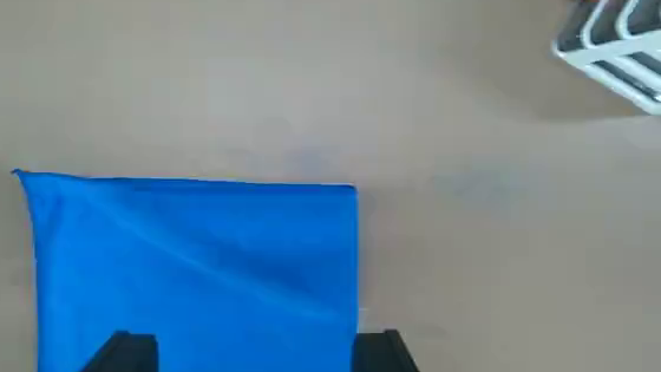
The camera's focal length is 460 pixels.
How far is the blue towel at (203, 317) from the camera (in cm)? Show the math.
Physical span ≈ 38.2 cm
Edges: (38, 311), (355, 324)
Span in pixels = √((355 − 38)² + (324 − 311)²) = 317 px
Depth = focal length × physical span ÷ span in pixels = 460 × 38.2 ÷ 317 = 55.4 cm
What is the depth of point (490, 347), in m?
0.579
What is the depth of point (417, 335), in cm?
57.1
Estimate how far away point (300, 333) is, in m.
0.560
